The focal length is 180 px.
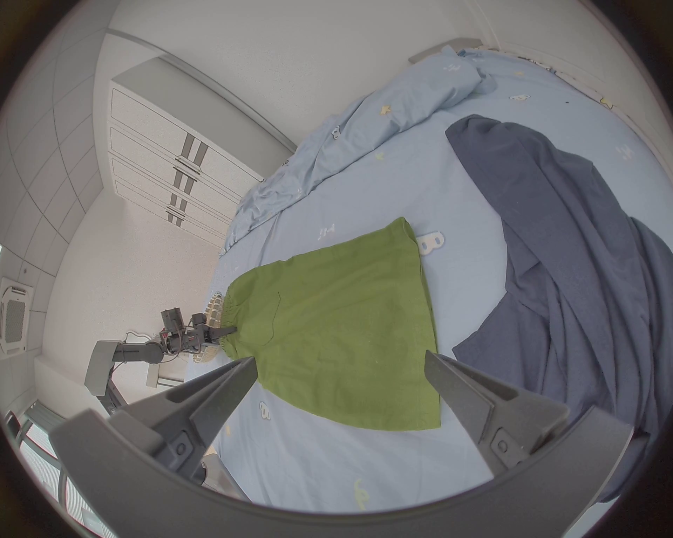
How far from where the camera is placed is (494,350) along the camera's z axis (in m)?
0.132

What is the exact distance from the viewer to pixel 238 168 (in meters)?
1.116

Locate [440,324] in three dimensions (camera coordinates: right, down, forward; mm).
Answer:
(119, 62, 185)

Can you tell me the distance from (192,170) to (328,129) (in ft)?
4.229

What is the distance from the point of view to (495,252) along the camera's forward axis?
17.0 centimetres

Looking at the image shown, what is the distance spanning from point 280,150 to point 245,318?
4.876ft

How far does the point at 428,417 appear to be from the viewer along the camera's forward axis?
0.460 ft

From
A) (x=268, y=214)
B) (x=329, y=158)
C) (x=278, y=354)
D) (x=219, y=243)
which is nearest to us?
(x=278, y=354)

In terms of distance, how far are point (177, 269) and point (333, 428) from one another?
2.974 meters

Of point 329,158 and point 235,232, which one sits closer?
point 329,158

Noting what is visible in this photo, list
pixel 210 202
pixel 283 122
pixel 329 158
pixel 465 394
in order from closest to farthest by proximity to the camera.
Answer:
pixel 465 394, pixel 329 158, pixel 283 122, pixel 210 202

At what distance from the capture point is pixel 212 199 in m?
1.419

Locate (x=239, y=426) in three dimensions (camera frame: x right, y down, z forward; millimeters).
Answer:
(-239, 391, 332)

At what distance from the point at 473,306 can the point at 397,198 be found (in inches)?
8.69

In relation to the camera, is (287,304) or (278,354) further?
(287,304)

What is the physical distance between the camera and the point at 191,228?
188.7 centimetres

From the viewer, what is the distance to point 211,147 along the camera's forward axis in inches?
37.16

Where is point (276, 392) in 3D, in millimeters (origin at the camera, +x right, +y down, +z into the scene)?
(-96, 200, 254)

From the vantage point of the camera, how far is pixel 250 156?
1133 millimetres

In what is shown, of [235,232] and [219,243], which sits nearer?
[235,232]

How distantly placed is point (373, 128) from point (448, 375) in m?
0.541

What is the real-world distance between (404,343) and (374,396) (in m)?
0.070

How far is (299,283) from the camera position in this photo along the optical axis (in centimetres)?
35.8
